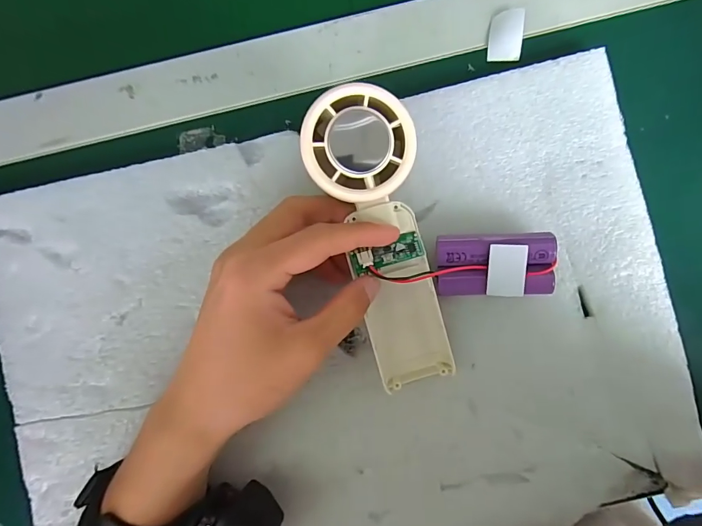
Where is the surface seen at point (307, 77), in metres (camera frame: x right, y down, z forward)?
(-0.027, -0.121, 0.262)

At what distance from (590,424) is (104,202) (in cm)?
32.6

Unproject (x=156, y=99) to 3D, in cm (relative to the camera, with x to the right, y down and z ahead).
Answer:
(-12.5, -10.6, 27.1)

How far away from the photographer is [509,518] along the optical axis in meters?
0.238

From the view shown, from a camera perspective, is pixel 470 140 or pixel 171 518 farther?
pixel 470 140

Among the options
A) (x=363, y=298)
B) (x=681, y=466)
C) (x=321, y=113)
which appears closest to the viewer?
(x=321, y=113)

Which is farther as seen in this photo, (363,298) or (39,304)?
(39,304)

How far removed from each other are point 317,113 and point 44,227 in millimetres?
190

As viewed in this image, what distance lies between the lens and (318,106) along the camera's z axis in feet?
0.628

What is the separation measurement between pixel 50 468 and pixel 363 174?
0.858 feet

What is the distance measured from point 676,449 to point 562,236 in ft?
0.486

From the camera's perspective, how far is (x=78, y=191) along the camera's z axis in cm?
26.1

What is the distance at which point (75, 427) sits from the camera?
264 millimetres

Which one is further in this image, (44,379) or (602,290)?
(44,379)

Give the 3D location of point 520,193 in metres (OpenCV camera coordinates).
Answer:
(0.105, -0.043, 0.239)

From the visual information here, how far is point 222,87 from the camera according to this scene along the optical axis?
0.267 metres

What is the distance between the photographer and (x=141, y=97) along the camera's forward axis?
0.891 feet

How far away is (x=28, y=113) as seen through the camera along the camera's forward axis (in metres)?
0.278

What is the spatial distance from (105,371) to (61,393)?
0.028m

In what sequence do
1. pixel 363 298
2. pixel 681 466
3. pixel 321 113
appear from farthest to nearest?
pixel 681 466
pixel 363 298
pixel 321 113

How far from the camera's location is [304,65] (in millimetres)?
261

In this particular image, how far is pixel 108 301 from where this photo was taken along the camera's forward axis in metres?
0.262

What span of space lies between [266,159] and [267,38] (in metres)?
0.081
